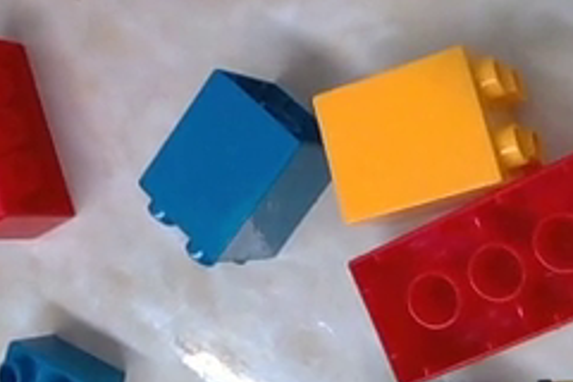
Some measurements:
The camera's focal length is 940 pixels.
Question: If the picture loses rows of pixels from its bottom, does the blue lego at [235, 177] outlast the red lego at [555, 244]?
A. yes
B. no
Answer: A

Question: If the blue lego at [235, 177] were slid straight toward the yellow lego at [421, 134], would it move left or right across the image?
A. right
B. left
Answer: A

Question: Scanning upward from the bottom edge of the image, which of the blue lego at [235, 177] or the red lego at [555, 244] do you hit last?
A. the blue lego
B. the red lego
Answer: A

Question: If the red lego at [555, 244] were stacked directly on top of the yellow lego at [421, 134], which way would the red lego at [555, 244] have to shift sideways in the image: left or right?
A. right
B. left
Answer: B

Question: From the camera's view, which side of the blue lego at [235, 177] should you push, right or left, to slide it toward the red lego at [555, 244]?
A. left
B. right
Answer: A

